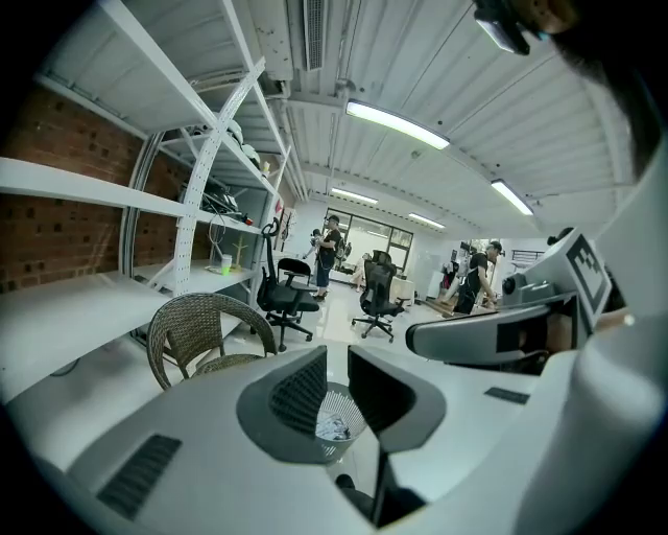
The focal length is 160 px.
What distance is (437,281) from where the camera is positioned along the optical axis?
5.008m

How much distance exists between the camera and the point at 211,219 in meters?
0.698

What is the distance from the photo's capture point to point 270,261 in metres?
1.227

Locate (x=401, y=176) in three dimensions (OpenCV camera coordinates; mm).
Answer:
(1409, -1969, 2883)

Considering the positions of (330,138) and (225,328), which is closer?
(225,328)

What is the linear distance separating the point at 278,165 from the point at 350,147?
4.853ft

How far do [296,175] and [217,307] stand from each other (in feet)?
11.394

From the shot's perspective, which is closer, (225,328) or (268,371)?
(268,371)

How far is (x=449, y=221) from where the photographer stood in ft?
12.719

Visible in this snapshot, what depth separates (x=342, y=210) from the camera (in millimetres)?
4570

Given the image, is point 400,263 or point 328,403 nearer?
point 328,403

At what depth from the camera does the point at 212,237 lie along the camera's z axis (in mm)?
1459

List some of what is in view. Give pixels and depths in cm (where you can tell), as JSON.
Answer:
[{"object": "basket", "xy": [336, 417]}, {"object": "chair", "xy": [204, 339], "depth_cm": 53.8}]

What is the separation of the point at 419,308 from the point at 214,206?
16.347ft

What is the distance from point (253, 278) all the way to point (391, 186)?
3640 mm

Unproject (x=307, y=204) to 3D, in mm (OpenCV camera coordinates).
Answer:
(-808, -1970, 4507)

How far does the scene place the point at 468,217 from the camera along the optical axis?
3527 millimetres

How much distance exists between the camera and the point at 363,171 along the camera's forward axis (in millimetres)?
3151
